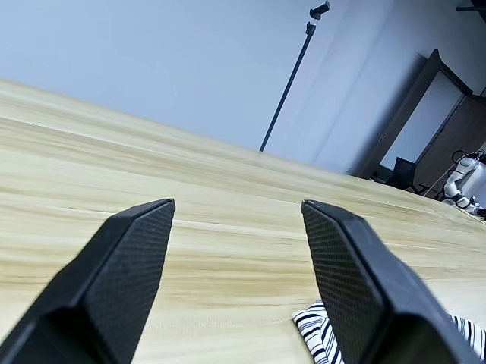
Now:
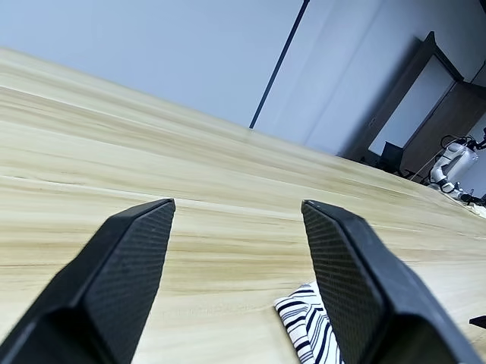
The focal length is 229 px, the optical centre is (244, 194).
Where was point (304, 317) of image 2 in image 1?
[320, 327]
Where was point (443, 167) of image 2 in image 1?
[456, 182]
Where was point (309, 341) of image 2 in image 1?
[324, 348]
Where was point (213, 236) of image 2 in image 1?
[234, 256]
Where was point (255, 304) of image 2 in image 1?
[274, 317]
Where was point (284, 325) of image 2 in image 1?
[302, 335]
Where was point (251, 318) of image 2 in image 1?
[271, 329]
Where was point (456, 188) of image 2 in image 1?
[471, 203]
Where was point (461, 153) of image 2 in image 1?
[473, 168]
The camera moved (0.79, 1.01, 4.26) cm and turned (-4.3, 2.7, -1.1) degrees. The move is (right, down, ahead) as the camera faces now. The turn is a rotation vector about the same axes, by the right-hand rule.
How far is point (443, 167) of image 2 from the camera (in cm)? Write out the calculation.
Match in image 1: (456, 182)
Lens distortion: small
With the camera's turn undone = (456, 182) rotated by (4.3, -2.7, 1.1) degrees = (438, 169)
Disparity in x = 438 - 443 = -5 px, too small to triangulate
Depth by eye ~ 148.3 cm
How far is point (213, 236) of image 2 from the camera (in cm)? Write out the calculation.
Match in image 1: (234, 256)
Lens distortion: small
With the camera's turn undone = (234, 256) rotated by (4.3, -2.7, 1.1) degrees = (222, 238)
Disparity in x = 222 - 213 = 9 px, too small to triangulate
Depth by eye ~ 28.4 cm
